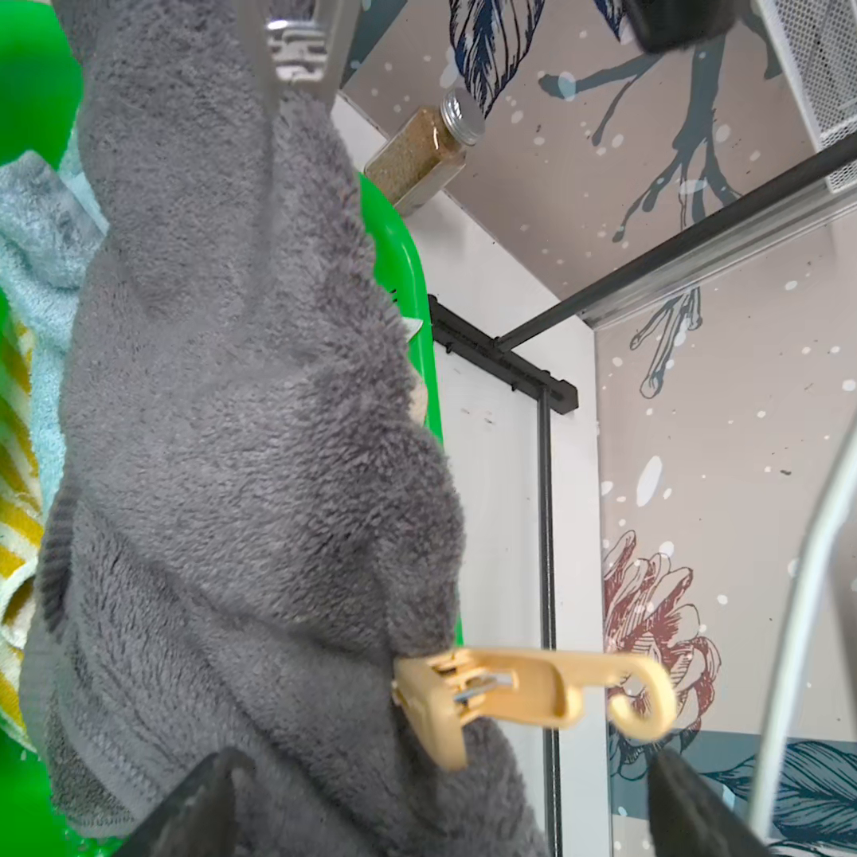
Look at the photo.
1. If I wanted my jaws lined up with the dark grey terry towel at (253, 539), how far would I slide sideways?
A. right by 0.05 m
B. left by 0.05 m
B.
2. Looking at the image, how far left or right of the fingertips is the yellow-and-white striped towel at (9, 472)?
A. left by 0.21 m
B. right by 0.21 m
A.
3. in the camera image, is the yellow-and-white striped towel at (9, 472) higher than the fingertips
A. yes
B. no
A.
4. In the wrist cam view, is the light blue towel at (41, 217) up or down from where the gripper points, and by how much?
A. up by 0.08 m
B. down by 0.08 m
A.
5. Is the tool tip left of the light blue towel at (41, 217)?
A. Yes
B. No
B.
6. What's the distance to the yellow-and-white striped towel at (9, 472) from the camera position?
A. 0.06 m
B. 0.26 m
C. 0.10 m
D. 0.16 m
B.
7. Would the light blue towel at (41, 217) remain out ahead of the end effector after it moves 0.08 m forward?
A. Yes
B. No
A.
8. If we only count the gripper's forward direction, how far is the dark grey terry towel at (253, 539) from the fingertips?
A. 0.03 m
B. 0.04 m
B.
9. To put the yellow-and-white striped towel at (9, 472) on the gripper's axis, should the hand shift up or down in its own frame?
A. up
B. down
B.
